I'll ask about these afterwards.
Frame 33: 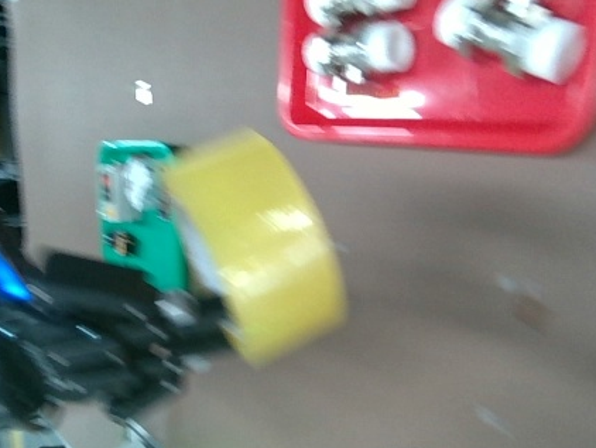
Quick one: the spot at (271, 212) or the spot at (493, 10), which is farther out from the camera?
The spot at (493, 10) is further.
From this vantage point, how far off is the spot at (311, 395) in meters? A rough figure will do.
The spot at (311, 395) sits about 0.69 meters away.
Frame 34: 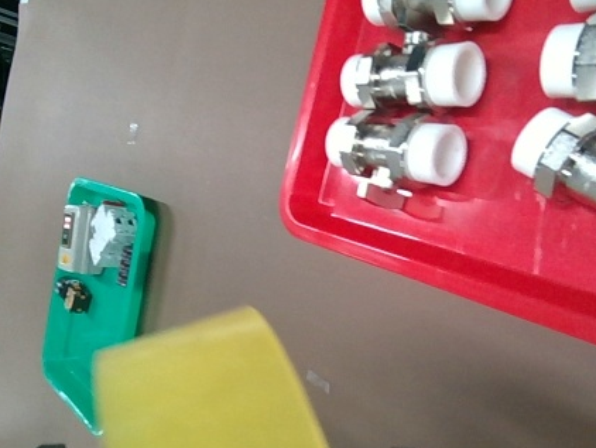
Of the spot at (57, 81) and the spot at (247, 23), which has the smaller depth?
The nearer one is the spot at (247, 23).
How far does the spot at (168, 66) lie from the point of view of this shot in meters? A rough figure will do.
Looks like 0.73 meters.
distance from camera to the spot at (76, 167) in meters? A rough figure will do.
The spot at (76, 167) sits about 0.92 meters away.
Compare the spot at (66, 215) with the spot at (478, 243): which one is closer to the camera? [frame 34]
The spot at (478, 243) is nearer the lens.
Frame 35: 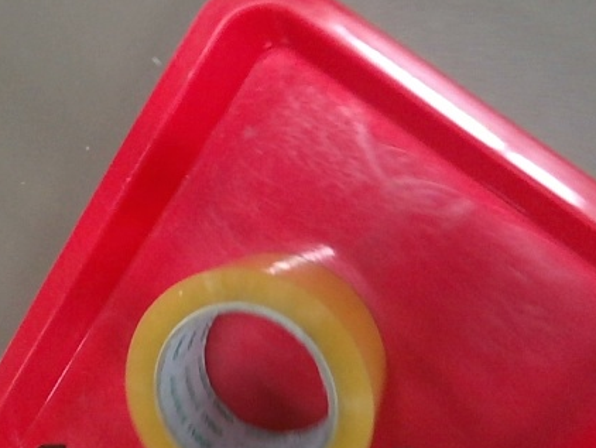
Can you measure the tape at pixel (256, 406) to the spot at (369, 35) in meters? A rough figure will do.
Just about 0.19 meters.
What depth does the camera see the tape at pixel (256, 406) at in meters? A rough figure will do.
Somewhere near 0.28 meters.
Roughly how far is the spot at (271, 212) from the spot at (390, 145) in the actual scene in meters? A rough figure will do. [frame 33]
Close to 0.28 meters.
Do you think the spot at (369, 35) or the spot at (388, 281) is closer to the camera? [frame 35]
That would be the spot at (369, 35).
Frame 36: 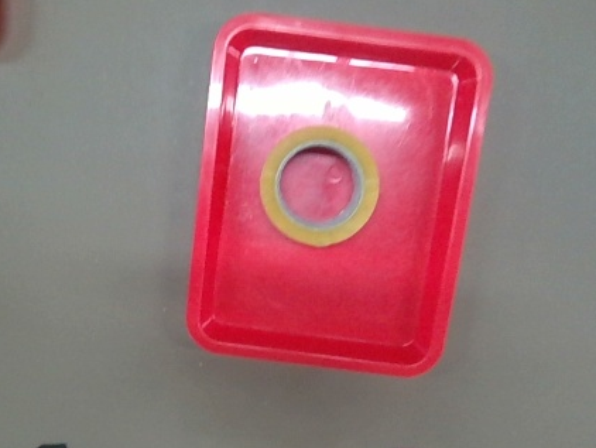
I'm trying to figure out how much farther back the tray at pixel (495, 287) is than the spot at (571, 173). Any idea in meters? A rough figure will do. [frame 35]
That's about 0.04 meters.
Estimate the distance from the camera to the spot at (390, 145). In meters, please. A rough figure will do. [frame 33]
Somewhere near 0.56 meters.
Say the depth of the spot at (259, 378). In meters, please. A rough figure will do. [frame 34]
Roughly 0.15 meters from the viewpoint.
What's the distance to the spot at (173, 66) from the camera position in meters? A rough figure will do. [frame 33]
I'd say 0.84 meters.
